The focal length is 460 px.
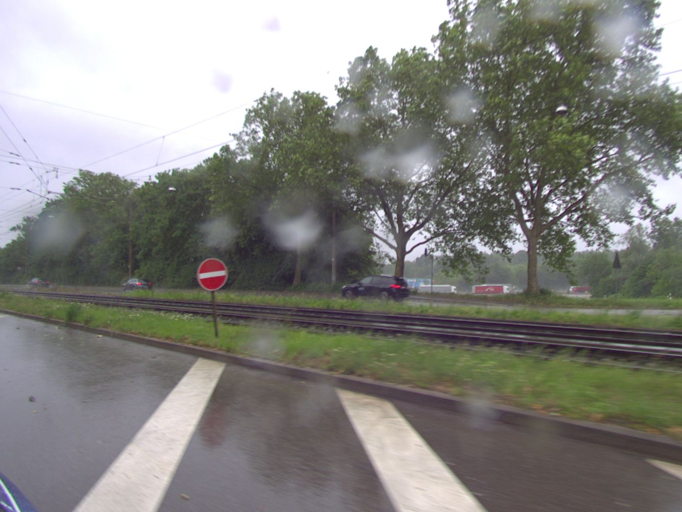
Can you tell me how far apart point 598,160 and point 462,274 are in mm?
16724

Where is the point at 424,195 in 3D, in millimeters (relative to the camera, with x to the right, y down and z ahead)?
(6477, -4554, 35435)

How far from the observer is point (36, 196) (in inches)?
1021

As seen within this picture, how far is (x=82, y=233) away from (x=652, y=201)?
75.2 m

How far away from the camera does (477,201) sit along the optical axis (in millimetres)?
32530

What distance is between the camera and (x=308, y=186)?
3242cm

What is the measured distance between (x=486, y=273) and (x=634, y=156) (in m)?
13.4

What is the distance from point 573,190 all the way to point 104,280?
6717 cm

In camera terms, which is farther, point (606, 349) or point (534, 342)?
point (534, 342)

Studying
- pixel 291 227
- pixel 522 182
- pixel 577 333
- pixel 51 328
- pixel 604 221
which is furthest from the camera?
pixel 291 227

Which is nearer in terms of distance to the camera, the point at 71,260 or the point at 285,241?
the point at 285,241

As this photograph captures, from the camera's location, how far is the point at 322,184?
29.3 metres

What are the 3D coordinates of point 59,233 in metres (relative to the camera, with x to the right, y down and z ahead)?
(-43.76, -3.43, 75.59)

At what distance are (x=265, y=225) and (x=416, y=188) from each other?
15491mm

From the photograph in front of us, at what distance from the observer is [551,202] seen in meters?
30.8

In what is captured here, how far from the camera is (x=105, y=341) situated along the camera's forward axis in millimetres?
11690

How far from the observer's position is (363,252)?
4386 cm

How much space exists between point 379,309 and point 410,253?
65.9 feet

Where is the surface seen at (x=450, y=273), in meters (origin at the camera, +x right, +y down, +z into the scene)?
(9.72, 1.56, 40.43)

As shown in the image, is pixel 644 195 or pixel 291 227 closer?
pixel 644 195

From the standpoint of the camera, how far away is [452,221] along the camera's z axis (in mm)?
35172

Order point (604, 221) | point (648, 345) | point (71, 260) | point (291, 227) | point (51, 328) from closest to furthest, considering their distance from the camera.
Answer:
point (648, 345) → point (51, 328) → point (604, 221) → point (291, 227) → point (71, 260)

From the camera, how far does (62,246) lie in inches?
2967
